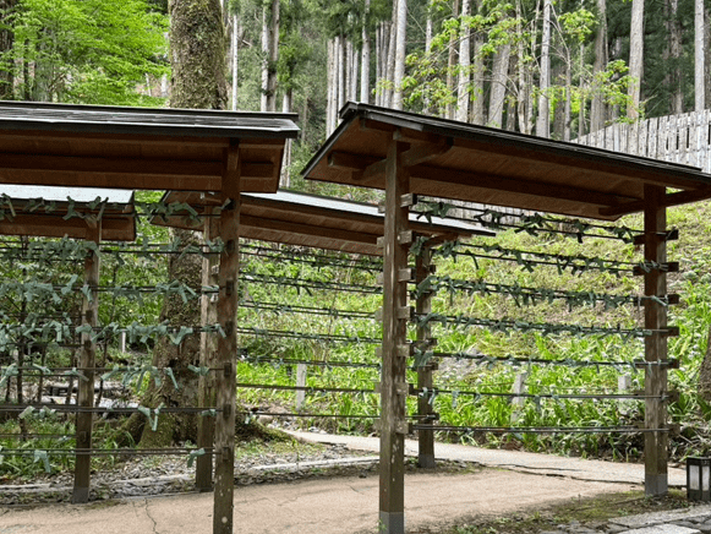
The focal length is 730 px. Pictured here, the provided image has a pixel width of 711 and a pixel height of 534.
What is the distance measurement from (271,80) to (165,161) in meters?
15.6

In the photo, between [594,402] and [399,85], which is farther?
[399,85]

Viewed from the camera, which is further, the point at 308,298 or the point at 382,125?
the point at 308,298

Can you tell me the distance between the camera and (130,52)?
934cm

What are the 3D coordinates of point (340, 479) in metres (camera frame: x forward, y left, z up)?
(6.77, 0.15, -1.99)

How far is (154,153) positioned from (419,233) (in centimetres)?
335

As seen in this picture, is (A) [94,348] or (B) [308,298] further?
(B) [308,298]

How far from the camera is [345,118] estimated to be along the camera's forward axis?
4.27m

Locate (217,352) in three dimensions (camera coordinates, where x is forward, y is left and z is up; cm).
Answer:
(388, 75, -46)

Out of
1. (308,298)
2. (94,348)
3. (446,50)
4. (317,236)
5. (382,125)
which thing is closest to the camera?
(382,125)

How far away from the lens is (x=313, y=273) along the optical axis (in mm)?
17181

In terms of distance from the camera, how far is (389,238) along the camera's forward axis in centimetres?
432

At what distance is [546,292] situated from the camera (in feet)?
17.1

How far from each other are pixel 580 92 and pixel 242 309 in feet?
28.8

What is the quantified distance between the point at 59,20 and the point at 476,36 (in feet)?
50.3

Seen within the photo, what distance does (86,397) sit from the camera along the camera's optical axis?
5.36m

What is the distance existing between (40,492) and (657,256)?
5226mm

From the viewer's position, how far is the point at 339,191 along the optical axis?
24827 mm

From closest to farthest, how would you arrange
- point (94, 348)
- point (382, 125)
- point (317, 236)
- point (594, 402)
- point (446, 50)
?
point (382, 125) → point (94, 348) → point (317, 236) → point (594, 402) → point (446, 50)

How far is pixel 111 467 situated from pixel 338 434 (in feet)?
13.8

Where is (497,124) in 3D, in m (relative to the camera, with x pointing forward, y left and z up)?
(20.65, -3.74, 3.81)

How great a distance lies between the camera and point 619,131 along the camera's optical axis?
1909 centimetres

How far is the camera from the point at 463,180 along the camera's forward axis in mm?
5036
